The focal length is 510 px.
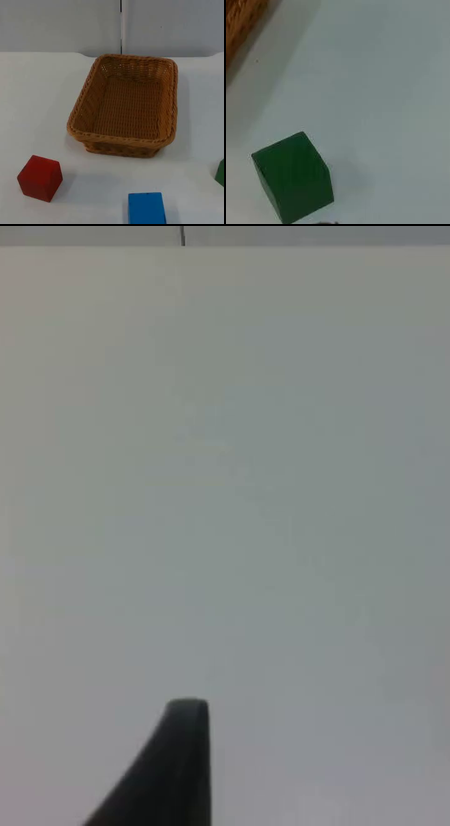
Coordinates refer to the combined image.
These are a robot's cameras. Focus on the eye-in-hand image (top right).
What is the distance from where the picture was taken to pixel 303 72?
0.552m

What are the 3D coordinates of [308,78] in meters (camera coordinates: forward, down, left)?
(0.546, -0.035, 0.031)

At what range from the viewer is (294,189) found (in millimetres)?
404

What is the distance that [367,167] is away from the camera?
0.466 metres

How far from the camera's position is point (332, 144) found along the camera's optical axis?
1.596 feet

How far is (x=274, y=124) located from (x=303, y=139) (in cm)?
8.4

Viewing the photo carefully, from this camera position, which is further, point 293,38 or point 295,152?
point 293,38

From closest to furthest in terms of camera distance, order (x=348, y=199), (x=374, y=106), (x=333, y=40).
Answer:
(x=348, y=199), (x=374, y=106), (x=333, y=40)

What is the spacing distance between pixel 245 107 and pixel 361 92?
0.120 m

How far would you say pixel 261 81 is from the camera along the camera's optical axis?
548 mm

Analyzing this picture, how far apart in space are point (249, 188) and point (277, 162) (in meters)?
0.059

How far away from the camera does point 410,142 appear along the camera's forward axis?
0.481m

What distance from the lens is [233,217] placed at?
443 millimetres

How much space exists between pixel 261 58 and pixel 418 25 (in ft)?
0.596

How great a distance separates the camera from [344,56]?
22.24 inches

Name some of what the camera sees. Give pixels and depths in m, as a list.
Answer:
- green cube [291, 177]: 0.408 m

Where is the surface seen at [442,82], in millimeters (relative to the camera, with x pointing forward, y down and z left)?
(527, -30, -108)
